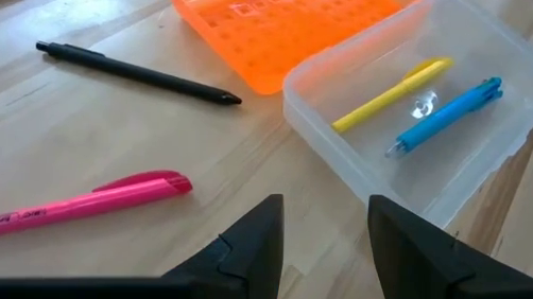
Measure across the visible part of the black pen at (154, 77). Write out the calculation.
Real size: about 14.6 cm
Opposite edges: (36, 43), (241, 102)
Size in the image = sqrt((241 - 36)^2 + (102 - 43)^2) = 213 px
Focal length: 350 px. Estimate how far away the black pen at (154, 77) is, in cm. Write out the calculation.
Depth = focal length * real size / size in the image = 350 * 14.6 / 213 = 24.0 cm
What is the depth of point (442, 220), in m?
0.23
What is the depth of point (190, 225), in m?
0.20
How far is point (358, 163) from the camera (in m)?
0.21
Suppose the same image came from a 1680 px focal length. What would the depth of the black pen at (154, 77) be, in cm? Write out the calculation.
Depth = focal length * real size / size in the image = 1680 * 14.6 / 213 = 115.2 cm
